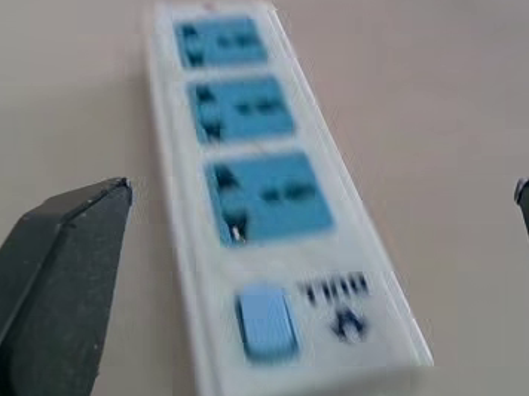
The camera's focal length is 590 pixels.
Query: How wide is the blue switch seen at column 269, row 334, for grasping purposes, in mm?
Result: 13mm.
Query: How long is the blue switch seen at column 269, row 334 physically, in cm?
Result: 2.1cm.
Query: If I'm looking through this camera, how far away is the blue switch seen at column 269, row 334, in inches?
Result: 5.6in.
